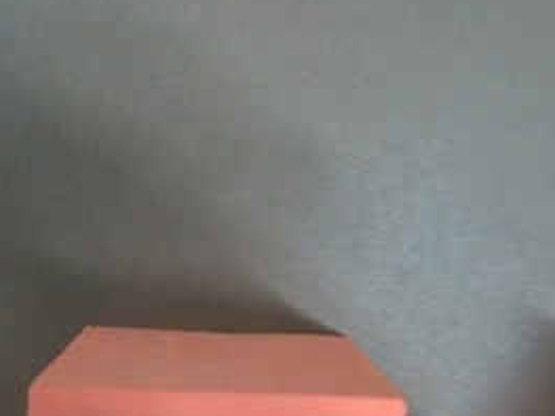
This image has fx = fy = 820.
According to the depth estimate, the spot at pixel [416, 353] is 19.3 cm from the camera.
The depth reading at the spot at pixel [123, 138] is 18.8 cm.
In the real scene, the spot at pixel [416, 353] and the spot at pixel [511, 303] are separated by 2.5 cm, point to point.
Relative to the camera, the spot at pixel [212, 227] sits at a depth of 18.9 cm.
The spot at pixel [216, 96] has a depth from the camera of 18.9 cm.
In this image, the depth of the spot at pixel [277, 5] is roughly 19.0 cm.
